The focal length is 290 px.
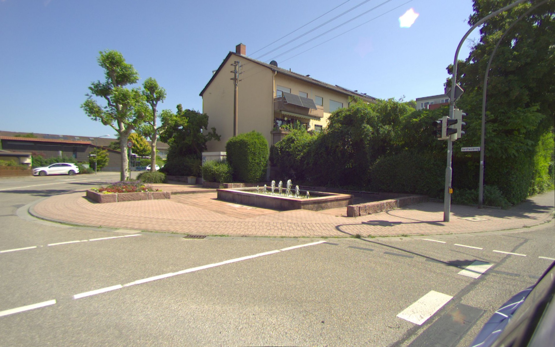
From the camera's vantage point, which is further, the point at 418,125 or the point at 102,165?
the point at 102,165

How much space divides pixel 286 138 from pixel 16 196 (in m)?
15.4

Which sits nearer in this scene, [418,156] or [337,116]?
[418,156]

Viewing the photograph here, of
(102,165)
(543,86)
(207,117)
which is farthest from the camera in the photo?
(102,165)

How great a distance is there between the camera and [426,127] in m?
14.2

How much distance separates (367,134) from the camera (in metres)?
14.6

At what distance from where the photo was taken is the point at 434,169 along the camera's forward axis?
12614mm

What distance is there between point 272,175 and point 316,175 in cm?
653

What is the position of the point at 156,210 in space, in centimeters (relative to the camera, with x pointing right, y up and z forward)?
(-403, -131, 985)

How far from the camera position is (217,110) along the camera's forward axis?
30392 mm

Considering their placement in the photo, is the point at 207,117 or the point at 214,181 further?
the point at 207,117

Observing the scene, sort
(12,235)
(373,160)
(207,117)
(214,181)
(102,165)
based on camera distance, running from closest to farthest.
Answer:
1. (12,235)
2. (373,160)
3. (214,181)
4. (207,117)
5. (102,165)

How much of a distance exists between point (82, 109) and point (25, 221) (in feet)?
32.6

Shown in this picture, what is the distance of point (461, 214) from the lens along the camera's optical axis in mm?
9724

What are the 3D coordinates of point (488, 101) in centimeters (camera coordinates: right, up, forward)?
(926, 287, 1236)

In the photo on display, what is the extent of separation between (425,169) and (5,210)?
1649 centimetres

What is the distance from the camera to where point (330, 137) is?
16071mm

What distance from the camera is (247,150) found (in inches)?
764

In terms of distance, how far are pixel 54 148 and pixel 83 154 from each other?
141 inches

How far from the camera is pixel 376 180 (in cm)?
1472

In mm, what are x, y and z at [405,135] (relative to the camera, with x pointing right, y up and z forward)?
(7004, 1791, 15298)

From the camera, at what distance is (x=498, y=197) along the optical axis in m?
11.9

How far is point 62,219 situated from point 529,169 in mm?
18725
